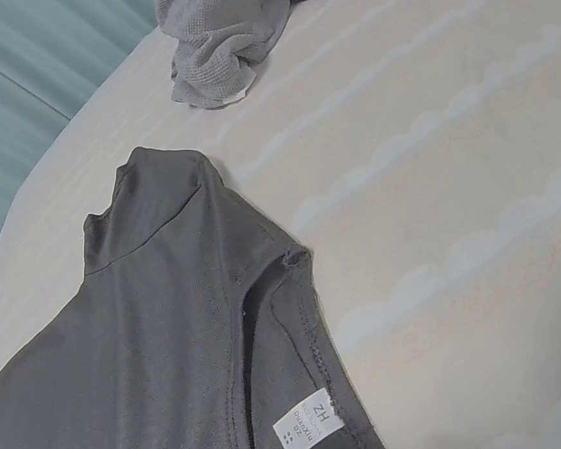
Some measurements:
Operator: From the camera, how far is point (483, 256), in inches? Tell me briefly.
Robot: Measured from the camera, point (483, 256) is 5.4 inches away.
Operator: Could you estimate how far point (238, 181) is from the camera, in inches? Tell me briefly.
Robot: From where the picture was taken, point (238, 181) is about 10.1 inches away.
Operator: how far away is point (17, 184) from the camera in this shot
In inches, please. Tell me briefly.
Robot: The distance between the lens and point (17, 184) is 62.5 inches.
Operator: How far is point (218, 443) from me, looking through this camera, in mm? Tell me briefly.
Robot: The range from the camera to point (218, 443) is 143 millimeters.
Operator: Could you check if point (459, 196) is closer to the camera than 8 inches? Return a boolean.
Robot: true
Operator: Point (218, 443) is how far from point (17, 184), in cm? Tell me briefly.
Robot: The vector from point (17, 184) to point (218, 443) has a length of 209.0 centimeters.
